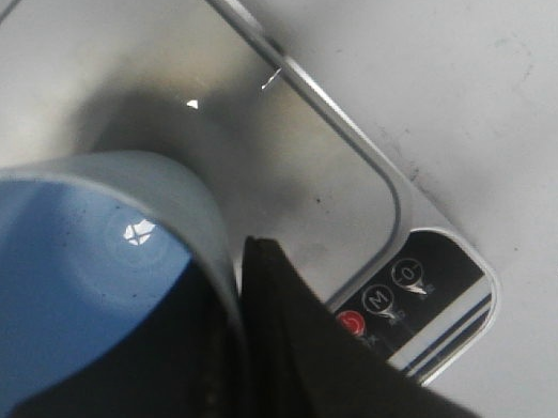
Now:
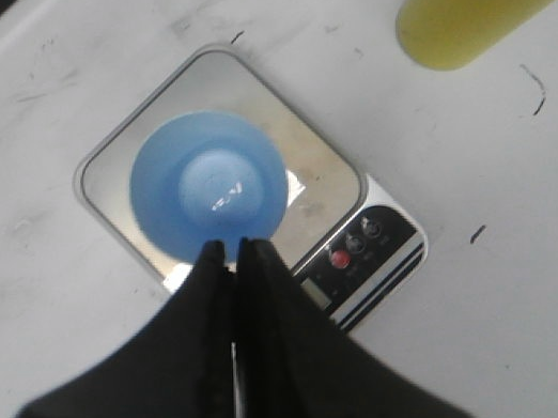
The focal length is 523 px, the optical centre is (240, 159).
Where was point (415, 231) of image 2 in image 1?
[479, 275]
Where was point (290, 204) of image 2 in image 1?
hidden
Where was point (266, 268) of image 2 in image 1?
on the gripper
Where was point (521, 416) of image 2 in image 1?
out of view
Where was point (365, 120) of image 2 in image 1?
[401, 65]
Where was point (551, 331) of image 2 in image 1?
out of view
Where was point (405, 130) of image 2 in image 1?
[472, 85]
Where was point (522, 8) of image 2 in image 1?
out of view
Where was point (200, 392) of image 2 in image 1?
on the gripper
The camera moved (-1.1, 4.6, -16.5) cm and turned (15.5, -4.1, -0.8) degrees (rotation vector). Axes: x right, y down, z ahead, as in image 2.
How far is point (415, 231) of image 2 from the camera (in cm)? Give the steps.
In image 1: (479, 275)
Lens distortion: small
With the camera's turn undone = (479, 275) rotated by (-15.5, 4.1, 0.8) degrees = (553, 450)
Parallax in y = 450 − 231 = 219 px
Pixels from centre = 450 − 159 = 291 px
Depth = (focal length × move down − pixels from centre × move ahead) ÷ parallax = (523 × 4.6 − 291 × (-16.5)) ÷ 219 = (2405.8 − (-4801.5)) ÷ 219 = 7207.3 ÷ 219 = 32.9 cm
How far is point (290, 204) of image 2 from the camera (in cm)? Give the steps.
In image 1: hidden, so can't triangulate
Depth ≈ 32.1 cm
